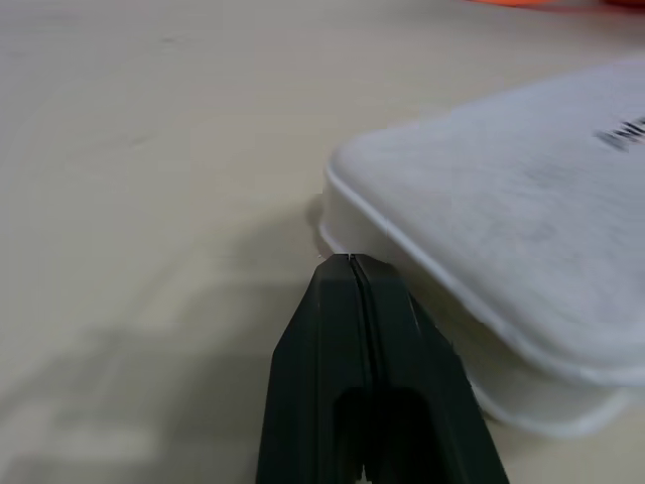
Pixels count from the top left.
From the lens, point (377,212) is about 0.092 metres away.
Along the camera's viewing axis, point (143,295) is 0.119 metres out.
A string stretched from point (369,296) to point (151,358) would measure 0.068 metres.
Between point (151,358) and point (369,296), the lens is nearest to point (369,296).
